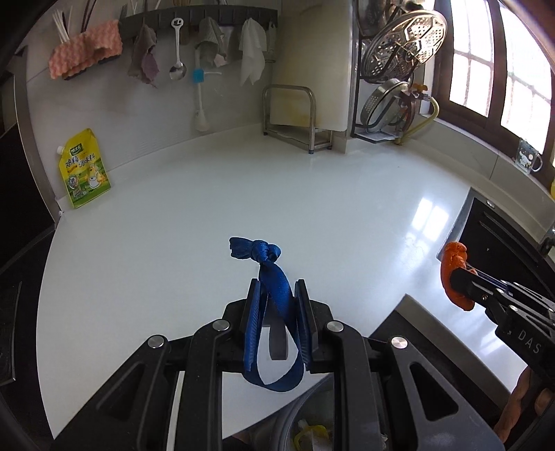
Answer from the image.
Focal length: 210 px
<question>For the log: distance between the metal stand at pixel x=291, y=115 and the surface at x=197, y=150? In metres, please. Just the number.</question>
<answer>0.275</answer>
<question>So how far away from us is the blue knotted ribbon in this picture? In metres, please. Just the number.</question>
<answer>0.124</answer>
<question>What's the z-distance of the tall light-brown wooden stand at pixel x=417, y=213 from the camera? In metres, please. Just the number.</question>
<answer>No tall light-brown wooden stand in view.</answer>
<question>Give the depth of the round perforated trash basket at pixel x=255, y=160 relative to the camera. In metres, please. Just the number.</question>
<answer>No round perforated trash basket in this image.</answer>
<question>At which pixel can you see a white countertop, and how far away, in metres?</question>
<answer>x=207, y=194, 0.368 metres</answer>
